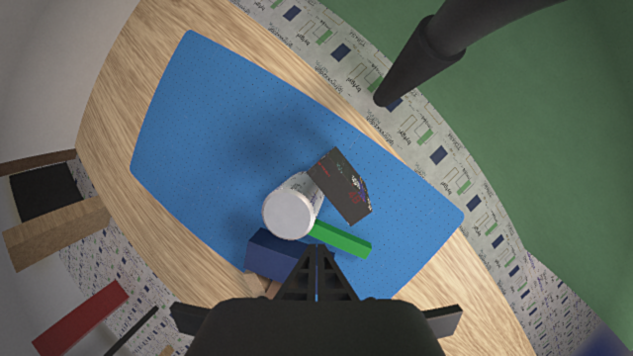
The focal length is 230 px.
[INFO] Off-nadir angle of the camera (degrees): 14 deg
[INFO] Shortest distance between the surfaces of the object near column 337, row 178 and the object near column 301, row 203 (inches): 0.9 inches
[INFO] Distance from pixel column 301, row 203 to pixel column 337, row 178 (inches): 2.2 inches
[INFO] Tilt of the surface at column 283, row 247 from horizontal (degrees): 90 deg
